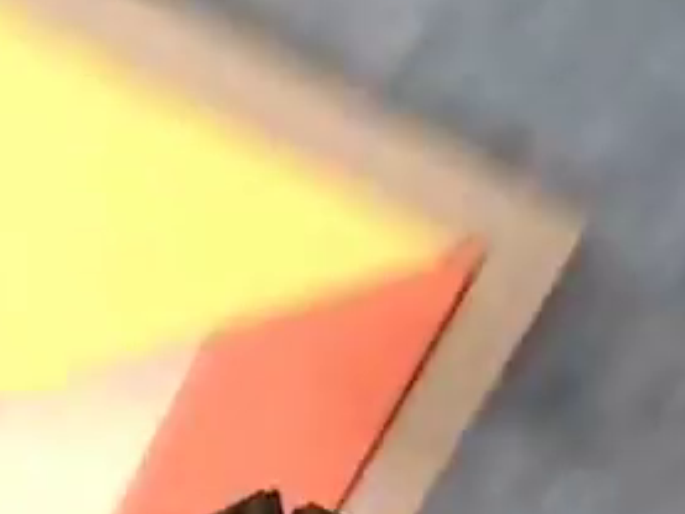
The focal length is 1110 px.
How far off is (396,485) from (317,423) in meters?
0.014

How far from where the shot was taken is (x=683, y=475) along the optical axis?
0.517 ft

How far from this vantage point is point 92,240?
0.138 metres

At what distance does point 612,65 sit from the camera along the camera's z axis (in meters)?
0.147

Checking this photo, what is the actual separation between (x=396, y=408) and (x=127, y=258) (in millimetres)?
40

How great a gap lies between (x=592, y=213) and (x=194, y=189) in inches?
2.10

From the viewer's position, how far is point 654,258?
15.2 centimetres

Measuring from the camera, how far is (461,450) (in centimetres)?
15.6

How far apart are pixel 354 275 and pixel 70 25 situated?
0.045 m

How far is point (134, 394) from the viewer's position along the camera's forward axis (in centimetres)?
14.1

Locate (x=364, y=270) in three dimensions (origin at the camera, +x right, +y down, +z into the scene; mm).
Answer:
(3, 2, 141)

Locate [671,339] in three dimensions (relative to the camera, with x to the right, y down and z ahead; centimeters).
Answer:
(4.6, 1.2, 15.4)

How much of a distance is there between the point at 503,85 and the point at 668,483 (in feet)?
0.202

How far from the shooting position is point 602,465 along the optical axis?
0.515 ft

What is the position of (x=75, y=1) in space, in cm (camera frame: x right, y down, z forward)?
(-3.1, -3.0, 13.4)

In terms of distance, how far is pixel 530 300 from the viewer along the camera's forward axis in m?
0.143

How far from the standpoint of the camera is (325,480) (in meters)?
0.145
